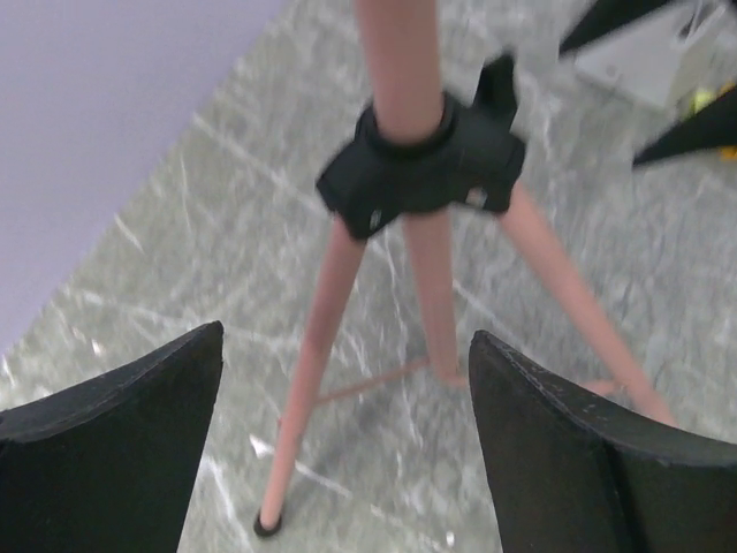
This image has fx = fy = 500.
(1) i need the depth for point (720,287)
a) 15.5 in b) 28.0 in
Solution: a)
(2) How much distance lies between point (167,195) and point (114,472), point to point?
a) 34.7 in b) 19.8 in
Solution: b)
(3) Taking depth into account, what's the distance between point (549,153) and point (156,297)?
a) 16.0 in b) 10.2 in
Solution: a)
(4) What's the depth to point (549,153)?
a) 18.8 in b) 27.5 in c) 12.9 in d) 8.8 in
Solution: a)
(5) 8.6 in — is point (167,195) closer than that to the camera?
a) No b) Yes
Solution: a)
